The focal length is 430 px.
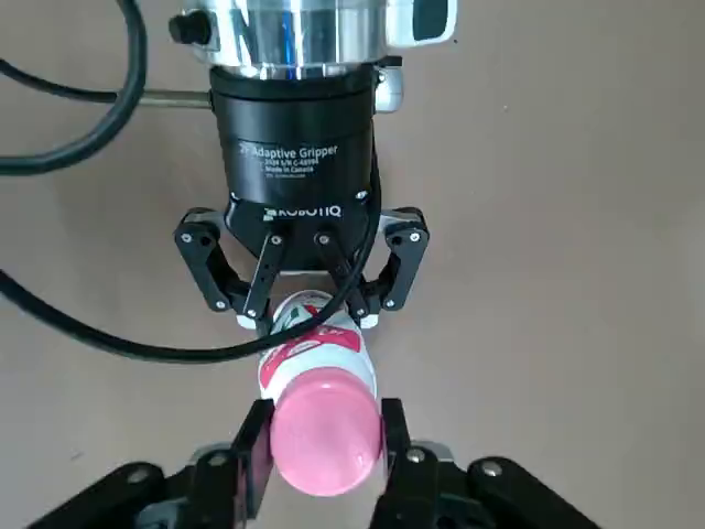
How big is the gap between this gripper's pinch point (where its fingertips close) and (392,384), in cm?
20.3

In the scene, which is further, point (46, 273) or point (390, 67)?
point (46, 273)

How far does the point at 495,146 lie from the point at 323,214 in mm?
236

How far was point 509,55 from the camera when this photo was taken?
1.177 ft

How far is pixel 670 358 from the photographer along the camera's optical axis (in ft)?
1.230

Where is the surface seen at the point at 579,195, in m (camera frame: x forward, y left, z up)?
(0.366, -0.195, 0.061)

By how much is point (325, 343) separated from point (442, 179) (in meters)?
0.222

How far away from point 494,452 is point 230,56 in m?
0.354

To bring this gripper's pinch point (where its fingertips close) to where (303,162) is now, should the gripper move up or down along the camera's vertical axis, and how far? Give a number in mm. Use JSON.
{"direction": "up", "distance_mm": 95}

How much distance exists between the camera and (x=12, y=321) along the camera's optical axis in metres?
0.321

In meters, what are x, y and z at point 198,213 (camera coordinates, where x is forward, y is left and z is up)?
(0.206, 0.075, 0.026)

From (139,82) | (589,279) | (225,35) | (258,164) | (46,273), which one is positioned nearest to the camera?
(225,35)

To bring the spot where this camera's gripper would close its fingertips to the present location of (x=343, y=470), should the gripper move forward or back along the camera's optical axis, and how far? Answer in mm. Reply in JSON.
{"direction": "back", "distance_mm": 21}

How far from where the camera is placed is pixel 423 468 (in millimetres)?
101

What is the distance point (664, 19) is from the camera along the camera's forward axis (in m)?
0.370

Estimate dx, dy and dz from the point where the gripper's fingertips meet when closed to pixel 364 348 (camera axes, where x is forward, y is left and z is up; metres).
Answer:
(0.038, -0.013, 0.017)

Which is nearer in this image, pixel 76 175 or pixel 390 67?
pixel 390 67

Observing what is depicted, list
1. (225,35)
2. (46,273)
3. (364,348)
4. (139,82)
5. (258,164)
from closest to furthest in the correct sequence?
(225,35)
(258,164)
(364,348)
(139,82)
(46,273)

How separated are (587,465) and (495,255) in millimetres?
202

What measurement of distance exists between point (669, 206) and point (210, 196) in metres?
0.393

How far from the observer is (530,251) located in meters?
0.361

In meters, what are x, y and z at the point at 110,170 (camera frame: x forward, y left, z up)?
(0.327, 0.188, 0.074)

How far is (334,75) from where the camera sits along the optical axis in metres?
0.150

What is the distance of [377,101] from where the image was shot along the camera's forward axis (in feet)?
0.702

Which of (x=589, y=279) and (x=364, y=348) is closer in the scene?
(x=364, y=348)

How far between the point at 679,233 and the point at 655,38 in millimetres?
172

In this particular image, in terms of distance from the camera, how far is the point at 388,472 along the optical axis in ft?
0.378
